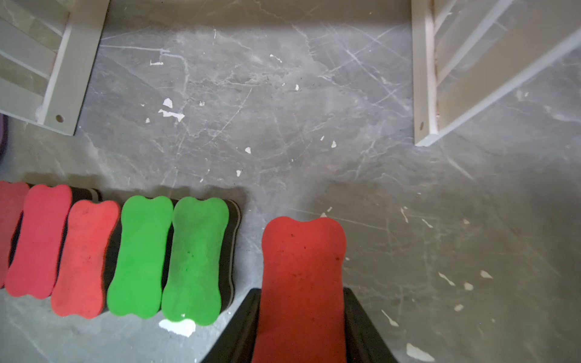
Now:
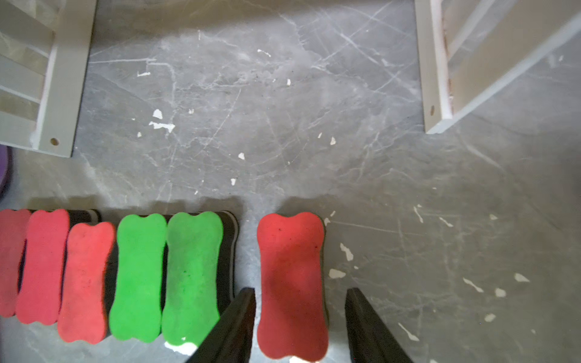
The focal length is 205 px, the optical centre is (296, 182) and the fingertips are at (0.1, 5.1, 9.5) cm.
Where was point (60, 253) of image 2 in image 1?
[60, 228]
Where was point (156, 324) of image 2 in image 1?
[156, 301]
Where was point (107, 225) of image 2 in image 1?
[112, 204]
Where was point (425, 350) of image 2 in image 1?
[403, 334]
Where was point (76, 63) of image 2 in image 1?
[88, 45]
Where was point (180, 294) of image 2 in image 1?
[182, 273]
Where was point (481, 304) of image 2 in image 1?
[452, 296]
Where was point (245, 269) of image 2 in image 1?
[245, 255]
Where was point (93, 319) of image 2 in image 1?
[91, 294]
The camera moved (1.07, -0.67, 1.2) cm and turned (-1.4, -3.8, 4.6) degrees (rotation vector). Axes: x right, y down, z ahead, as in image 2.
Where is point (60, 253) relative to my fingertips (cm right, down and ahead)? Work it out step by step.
Match in image 1: (60, 228)
Lens distortion: small
Corrected for the turn = (60, 228) rotated by (1.4, 3.8, -4.6) degrees = (94, 237)
Shift in x = 94 − 60 = 34 px
Pixels from centre = 94 − 296 = -202 px
Depth = (focal length × move right − pixels from centre × move ahead) / shift = (205 × 1.07 − (-202) × 1.2) / 34 = (219.35 − (-242.4)) / 34 = 461.75 / 34 = 13.6 cm
Right of the camera ≈ -15.7 cm
Down from the camera ≈ 4.4 cm
Offset = (right, down, depth) − fingertips = (-15.7, 4.4, 13.6) − (0.1, 5.1, 9.5) = (-15.8, -0.7, 4.1) cm
If I closed now, would that point be between the fingertips? no
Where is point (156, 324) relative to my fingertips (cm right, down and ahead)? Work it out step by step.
Match in image 1: (156, 301)
Lens distortion: small
Corrected for the turn = (156, 301) rotated by (1.4, 3.8, -4.6) degrees = (186, 300)
Shift in x = 186 − 156 = 30 px
Pixels from centre = 186 − 296 = -110 px
Depth = (focal length × move right − pixels from centre × move ahead) / shift = (205 × 1.07 − (-110) × 1.2) / 30 = (219.35 − (-132)) / 30 = 351.35 / 30 = 11.7 cm
Right of the camera ≈ -8.1 cm
Down from the camera ≈ 7.6 cm
Offset = (right, down, depth) − fingertips = (-8.1, 7.6, 11.7) − (0.1, 5.1, 9.5) = (-8.2, 2.5, 2.2) cm
If I closed now, would that point be between the fingertips? no
